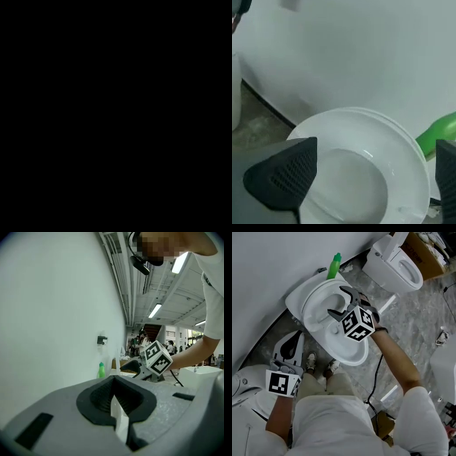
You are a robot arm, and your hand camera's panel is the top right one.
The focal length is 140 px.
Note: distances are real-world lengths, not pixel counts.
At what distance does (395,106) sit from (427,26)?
322mm

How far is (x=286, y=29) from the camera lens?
0.595 m

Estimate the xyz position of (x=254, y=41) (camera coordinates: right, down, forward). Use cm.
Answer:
(-63.5, -43.8, 79.9)

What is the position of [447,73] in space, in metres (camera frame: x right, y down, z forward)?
(0.333, -0.109, 0.350)

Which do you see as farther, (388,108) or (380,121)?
(388,108)

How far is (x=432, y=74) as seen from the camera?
14.94 inches

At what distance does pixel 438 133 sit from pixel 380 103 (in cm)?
35.6

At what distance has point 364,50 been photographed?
45.6 cm

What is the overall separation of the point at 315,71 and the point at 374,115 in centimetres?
49.4

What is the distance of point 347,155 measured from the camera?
0.284 m

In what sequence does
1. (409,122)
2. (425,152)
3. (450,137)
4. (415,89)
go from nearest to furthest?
1. (450,137)
2. (425,152)
3. (415,89)
4. (409,122)

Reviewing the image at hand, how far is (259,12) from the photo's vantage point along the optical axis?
25.13 inches

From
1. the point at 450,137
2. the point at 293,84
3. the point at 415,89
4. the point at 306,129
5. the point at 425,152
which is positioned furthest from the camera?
the point at 293,84

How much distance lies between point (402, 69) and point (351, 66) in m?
0.202

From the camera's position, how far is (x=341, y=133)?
0.890ft

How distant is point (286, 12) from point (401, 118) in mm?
730

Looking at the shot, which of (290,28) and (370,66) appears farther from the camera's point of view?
(290,28)

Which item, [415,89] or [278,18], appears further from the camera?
[278,18]

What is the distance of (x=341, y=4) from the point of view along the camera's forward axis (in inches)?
15.47

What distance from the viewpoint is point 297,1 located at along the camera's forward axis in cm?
47.5

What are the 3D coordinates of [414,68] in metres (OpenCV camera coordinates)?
(0.237, -0.140, 0.398)

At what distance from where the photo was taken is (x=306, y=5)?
18.37 inches

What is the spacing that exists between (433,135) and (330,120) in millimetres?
194
